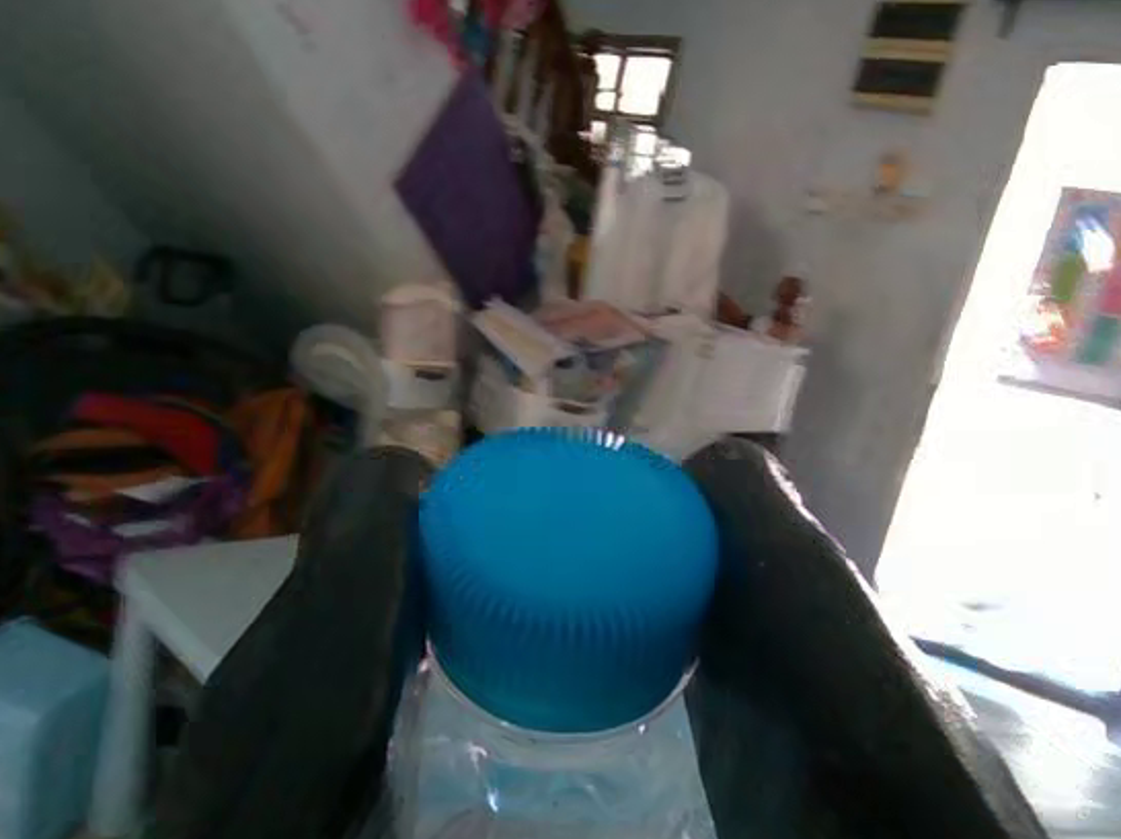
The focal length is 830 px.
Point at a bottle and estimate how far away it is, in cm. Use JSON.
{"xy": [551, 700], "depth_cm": 7.4}
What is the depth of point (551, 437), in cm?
8.5
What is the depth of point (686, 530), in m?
0.076
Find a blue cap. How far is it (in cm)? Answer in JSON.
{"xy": [569, 540], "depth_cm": 7.4}
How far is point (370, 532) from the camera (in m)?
0.072
